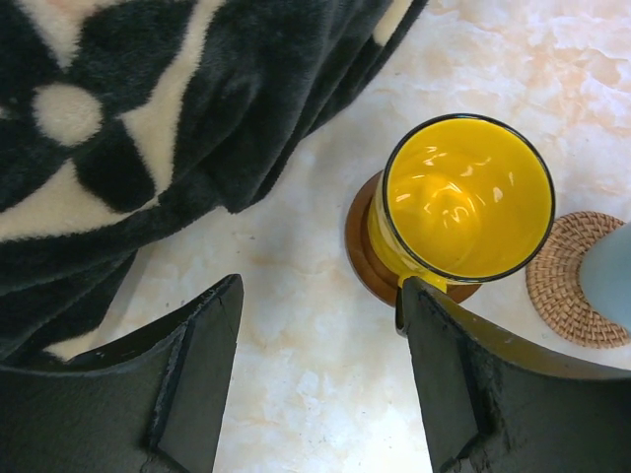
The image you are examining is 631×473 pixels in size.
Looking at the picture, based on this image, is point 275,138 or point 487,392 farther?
point 275,138

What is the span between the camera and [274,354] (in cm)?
26.9

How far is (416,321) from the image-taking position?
0.127 meters

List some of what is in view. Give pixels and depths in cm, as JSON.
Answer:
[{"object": "dark wooden coaster", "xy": [361, 238], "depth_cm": 27.3}, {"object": "woven coaster", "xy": [571, 278], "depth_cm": 27.7}, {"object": "yellow-orange cup", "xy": [468, 197], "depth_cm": 26.9}]

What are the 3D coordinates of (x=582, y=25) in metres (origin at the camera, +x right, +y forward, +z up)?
(0.219, 0.319, 0.178)

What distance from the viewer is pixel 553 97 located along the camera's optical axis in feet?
1.008

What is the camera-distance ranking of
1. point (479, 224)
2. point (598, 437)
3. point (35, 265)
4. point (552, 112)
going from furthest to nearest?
point (552, 112) > point (479, 224) > point (35, 265) > point (598, 437)

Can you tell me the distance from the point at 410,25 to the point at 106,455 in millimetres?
336

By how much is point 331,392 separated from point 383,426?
42mm

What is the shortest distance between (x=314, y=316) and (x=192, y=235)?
0.107m

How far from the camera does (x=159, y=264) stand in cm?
27.8

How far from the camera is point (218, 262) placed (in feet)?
0.915

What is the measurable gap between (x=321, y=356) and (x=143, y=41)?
0.715ft

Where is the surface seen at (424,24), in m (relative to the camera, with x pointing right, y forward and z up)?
(0.086, 0.316, 0.176)

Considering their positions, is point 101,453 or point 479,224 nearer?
point 101,453

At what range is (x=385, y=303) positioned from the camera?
0.272 m

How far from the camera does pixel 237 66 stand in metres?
0.156

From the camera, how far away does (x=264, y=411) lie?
26.3 centimetres
